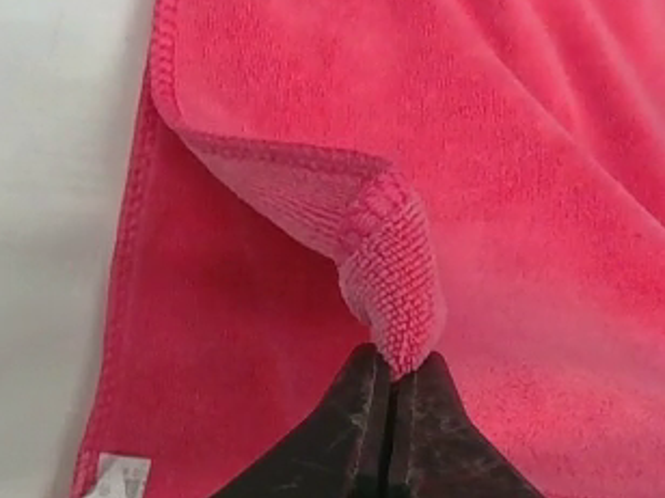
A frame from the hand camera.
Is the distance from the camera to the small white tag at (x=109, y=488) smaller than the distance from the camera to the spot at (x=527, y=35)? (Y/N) Y
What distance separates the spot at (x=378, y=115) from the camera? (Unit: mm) Around 259mm.
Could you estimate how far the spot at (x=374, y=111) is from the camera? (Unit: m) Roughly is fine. 0.26m.
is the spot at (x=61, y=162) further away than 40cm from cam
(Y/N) N
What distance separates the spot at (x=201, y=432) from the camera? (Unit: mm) 239mm.
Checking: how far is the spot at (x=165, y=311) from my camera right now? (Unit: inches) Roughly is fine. 9in.
